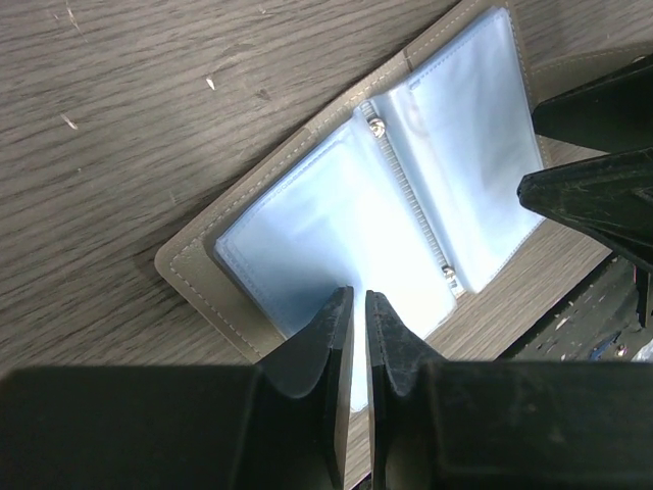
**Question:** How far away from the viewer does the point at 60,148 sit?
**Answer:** 10.8 centimeters

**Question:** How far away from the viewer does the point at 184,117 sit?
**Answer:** 12.0 centimeters

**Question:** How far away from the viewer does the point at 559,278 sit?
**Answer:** 24.3 centimeters

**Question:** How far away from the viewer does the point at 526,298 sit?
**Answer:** 23.0 centimeters

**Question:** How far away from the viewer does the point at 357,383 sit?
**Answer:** 17.1 centimeters

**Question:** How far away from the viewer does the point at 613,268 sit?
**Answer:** 27.8 centimeters

